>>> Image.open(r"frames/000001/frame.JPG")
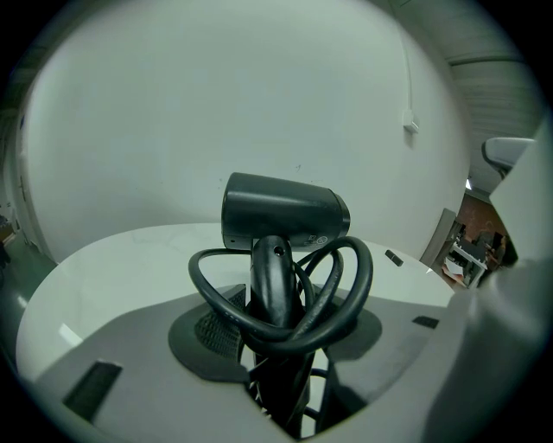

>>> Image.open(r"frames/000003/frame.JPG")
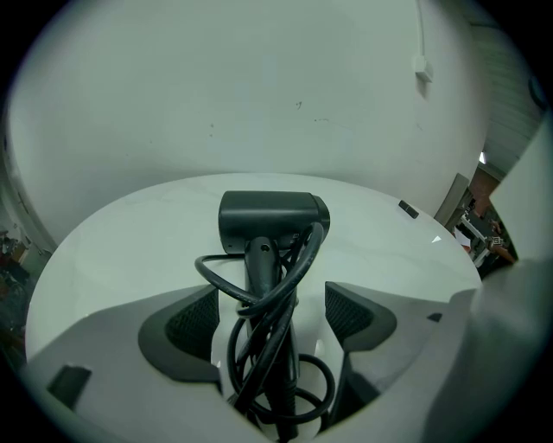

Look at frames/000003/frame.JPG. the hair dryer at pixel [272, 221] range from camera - 0.13 metres
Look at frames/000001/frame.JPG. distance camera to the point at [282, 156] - 0.38 metres
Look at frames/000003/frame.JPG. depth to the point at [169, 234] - 0.19 metres
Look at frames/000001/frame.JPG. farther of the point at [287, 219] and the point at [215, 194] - The point at [215, 194]
